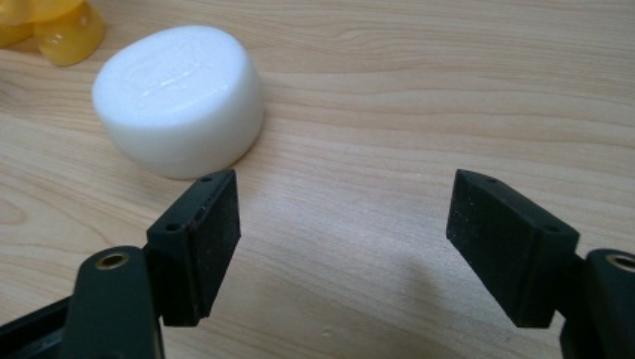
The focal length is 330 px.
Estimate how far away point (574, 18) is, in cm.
19.0
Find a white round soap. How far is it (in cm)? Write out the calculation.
Position in the image: (178, 108)
Opposite edges: (113, 138), (254, 68)
Apparent size = √((254 − 113)² + (138 − 68)²) = 157 px
Physical size ≈ 6.1 cm
Distance = focal length × physical size ÷ apparent size = 330 × 6.1 ÷ 157 = 12.8 cm
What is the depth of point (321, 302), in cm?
11.5
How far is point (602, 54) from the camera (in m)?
0.17
